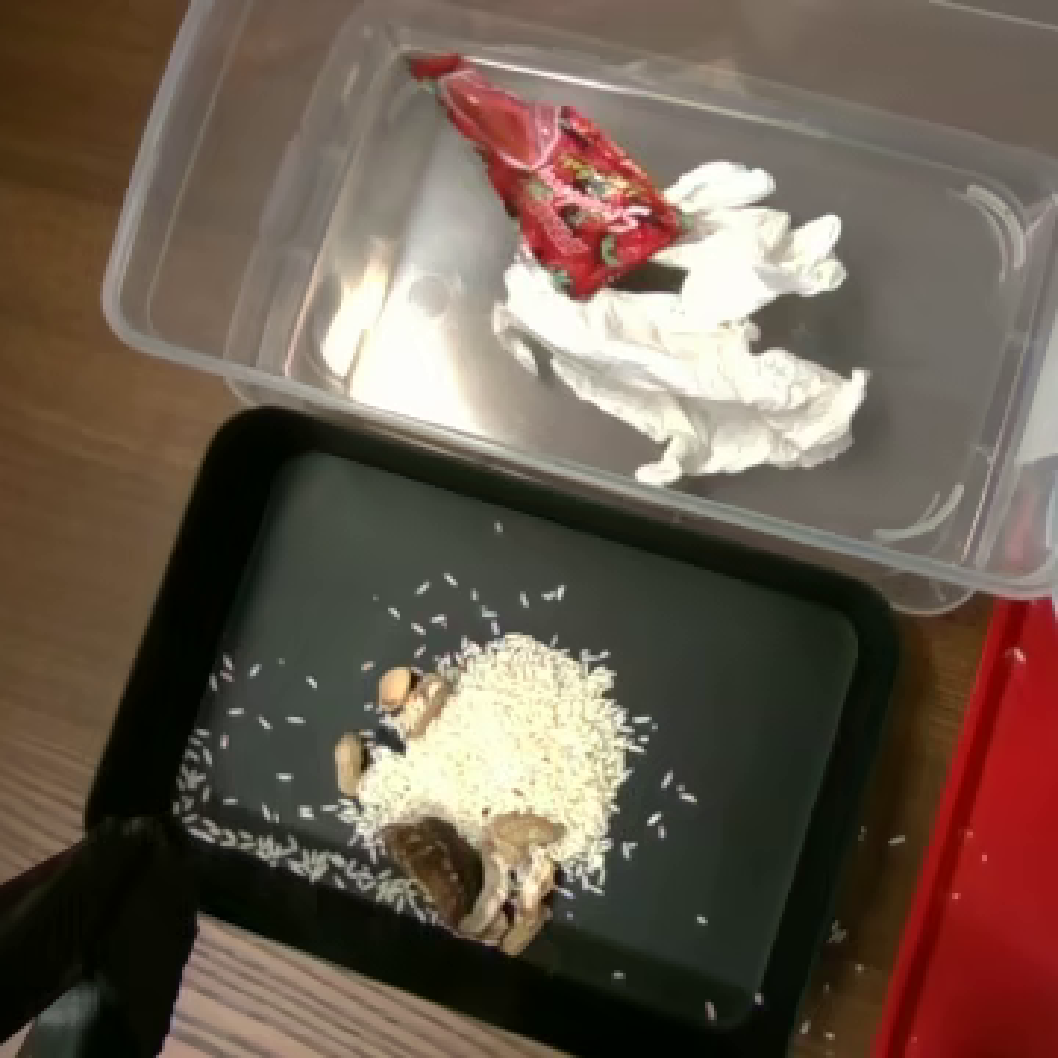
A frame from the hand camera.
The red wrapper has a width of 0.044 m.
